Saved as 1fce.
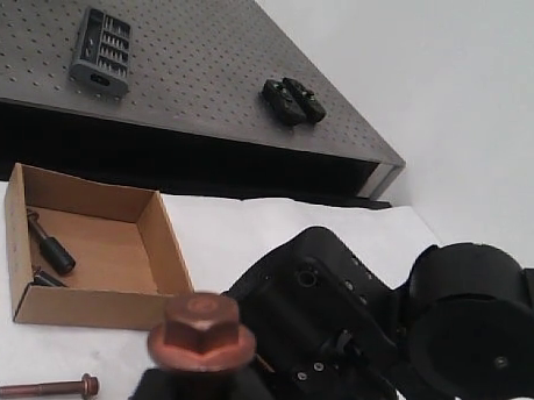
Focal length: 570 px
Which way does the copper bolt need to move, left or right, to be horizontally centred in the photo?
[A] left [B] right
B

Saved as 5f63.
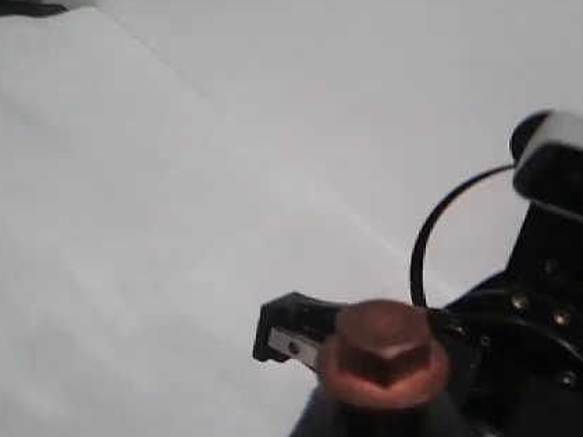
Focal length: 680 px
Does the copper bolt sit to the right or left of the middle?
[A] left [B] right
B

